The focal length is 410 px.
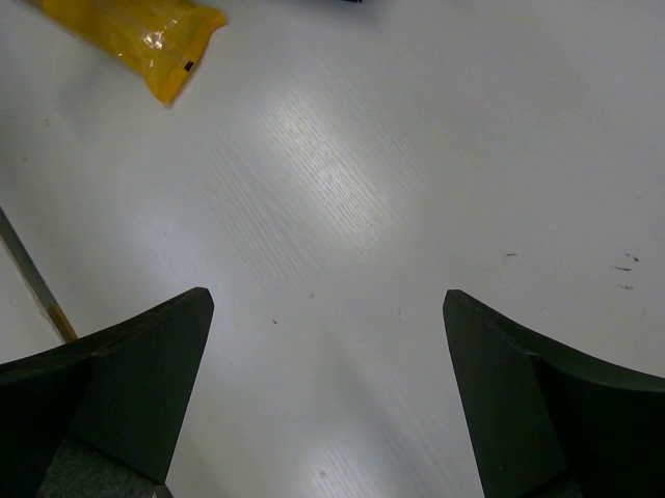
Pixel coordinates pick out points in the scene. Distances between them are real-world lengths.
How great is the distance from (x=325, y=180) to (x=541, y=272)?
7.29 inches

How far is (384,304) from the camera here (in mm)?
324

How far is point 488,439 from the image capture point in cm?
10.4

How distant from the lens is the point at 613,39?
0.32 metres

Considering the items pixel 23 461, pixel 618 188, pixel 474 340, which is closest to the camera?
pixel 23 461

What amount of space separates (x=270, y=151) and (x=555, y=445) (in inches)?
12.52

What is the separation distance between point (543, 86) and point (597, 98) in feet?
0.14

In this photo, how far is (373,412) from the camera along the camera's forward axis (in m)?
0.32

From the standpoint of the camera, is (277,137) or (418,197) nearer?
(418,197)

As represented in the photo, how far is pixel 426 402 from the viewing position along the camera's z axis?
313mm

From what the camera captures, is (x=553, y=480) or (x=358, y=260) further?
(x=358, y=260)

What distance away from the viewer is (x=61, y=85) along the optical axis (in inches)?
15.22

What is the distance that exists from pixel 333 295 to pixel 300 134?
5.47 inches

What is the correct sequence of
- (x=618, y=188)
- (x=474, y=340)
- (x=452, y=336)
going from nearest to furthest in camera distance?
(x=474, y=340)
(x=452, y=336)
(x=618, y=188)

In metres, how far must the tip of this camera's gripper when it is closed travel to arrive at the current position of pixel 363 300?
0.18

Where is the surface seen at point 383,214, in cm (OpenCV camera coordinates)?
(3.4, -2.6, 33.1)

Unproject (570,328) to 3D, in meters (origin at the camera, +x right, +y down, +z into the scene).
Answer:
(0.172, 0.062, 0.303)

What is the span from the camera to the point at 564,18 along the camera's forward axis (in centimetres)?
32.5

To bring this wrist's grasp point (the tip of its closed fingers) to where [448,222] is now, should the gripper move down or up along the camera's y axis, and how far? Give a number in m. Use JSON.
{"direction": "up", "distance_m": 0.038}

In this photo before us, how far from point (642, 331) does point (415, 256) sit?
174 mm

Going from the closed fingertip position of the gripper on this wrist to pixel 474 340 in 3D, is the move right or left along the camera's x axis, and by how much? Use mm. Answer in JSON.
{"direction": "right", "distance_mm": 44}

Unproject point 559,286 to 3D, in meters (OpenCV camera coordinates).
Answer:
(0.165, 0.031, 0.307)

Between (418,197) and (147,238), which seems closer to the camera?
(418,197)

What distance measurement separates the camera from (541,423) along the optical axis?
0.08 metres

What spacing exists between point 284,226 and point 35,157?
25.6 centimetres

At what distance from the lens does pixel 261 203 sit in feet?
1.14

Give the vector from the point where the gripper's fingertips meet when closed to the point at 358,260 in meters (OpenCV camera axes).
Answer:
(0.020, -0.007, 0.181)
